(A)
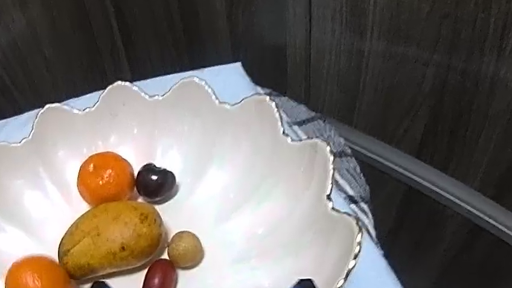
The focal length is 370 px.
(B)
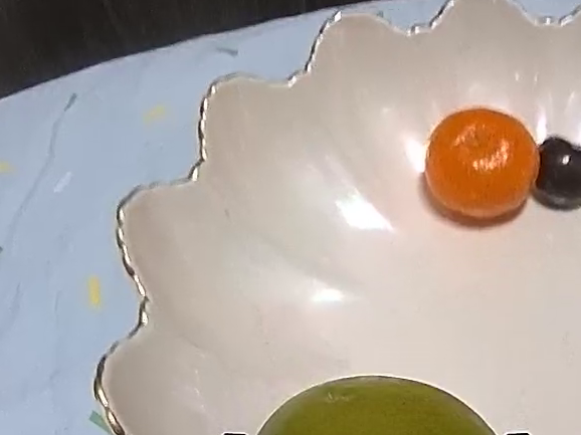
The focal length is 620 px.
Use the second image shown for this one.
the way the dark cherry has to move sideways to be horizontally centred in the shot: left.
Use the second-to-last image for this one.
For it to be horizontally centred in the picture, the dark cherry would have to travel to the right.
